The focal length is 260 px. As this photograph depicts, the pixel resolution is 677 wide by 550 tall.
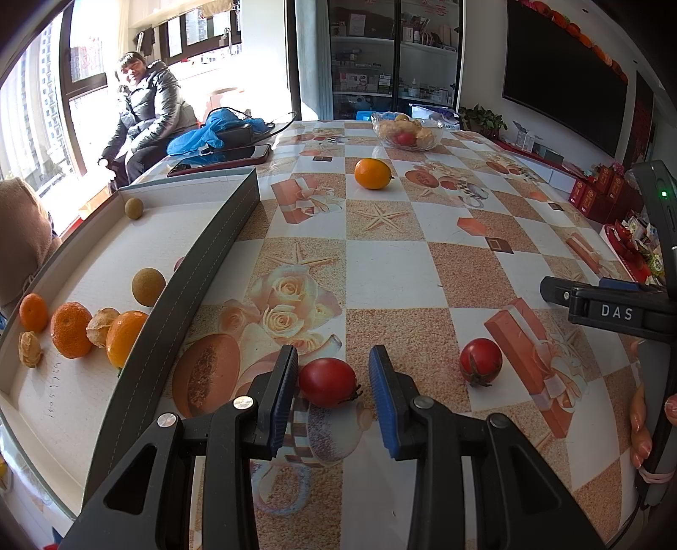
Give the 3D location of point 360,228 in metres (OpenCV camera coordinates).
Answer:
(0.023, -0.048, 0.205)

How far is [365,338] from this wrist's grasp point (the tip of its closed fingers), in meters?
0.02

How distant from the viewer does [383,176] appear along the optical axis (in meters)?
0.24

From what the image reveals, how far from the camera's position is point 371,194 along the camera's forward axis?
0.809ft

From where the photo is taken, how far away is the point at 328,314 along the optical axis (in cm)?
14.7

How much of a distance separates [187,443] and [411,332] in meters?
0.12

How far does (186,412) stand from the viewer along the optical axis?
0.345ft

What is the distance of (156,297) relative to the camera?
13.9cm

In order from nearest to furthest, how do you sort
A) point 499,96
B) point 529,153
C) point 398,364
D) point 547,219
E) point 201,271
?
point 398,364, point 201,271, point 547,219, point 499,96, point 529,153

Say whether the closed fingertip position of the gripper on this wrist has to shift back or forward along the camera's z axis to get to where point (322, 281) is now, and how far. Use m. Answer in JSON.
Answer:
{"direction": "forward", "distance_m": 0.034}

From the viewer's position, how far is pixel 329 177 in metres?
0.28

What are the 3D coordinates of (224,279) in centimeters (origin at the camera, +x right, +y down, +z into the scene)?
(-7.4, -0.7, 16.8)

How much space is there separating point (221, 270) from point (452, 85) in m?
2.07

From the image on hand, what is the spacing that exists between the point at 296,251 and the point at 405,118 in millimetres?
362

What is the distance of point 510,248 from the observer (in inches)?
7.59

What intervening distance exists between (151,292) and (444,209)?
0.844ft

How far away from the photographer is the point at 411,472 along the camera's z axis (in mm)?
88

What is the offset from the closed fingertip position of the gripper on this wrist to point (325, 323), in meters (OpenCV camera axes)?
(-0.004, -0.016, 0.012)

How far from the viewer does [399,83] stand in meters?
1.35

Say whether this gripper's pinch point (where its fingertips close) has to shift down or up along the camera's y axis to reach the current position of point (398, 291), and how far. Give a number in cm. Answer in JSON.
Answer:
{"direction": "up", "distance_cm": 3.3}

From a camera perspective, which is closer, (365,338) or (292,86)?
(365,338)

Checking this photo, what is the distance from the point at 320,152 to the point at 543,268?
32.0cm

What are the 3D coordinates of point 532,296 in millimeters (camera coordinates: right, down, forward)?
(152, 6, 154)

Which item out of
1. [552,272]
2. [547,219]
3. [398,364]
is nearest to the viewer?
[398,364]

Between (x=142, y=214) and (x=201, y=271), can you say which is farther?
(x=142, y=214)

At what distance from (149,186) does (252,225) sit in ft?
0.53

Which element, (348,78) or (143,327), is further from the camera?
(348,78)
